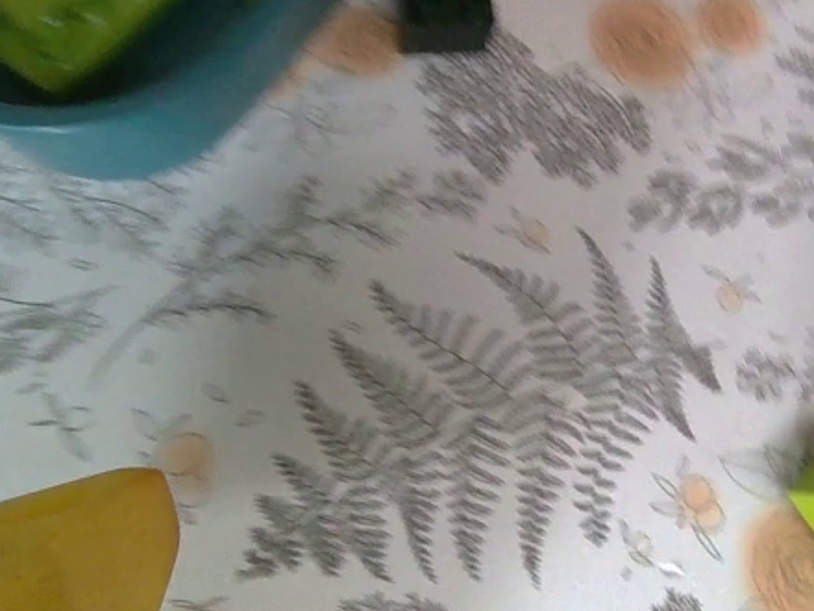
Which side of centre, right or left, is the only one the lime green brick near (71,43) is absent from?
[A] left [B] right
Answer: B
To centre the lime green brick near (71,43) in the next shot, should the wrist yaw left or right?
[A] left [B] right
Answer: A
